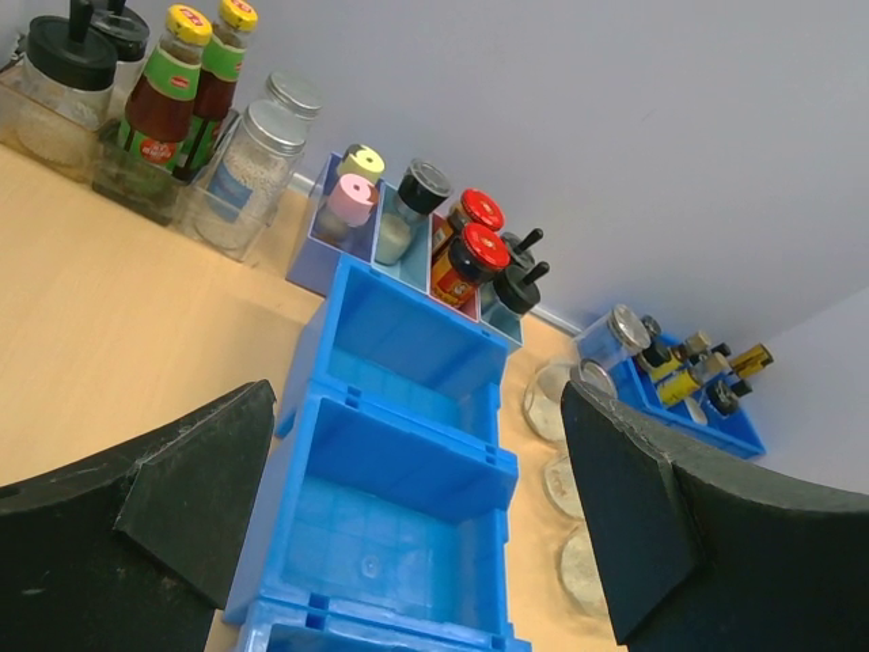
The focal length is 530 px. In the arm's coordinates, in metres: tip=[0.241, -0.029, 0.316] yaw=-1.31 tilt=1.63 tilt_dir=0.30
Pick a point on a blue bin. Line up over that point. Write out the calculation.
Blue bin: at (378, 519)
Where the gripper would land: (149, 635)
Error right in the image ≈ 0.158 m
Error up in the image ≈ 0.117 m
Image right, in the arm's axes = (cos(yaw), sin(yaw)) = (cos(-1.31), sin(-1.31)) = (0.258, -0.966)
Image up, in the arm's axes = (-sin(yaw), cos(yaw)) = (0.966, 0.258)
Move = error right × image right + error up × image up = 0.158 × (0.258, -0.966) + 0.117 × (0.966, 0.258) = (0.154, -0.122) m
Goal = tip + move = (0.241, -0.029) + (0.154, -0.122) = (0.395, -0.151) m
Distance to move = √(0.154² + (-0.122)²) = 0.196 m
Lined up to begin with (within 0.02 m)? 0.196 ≥ 0.02, so no
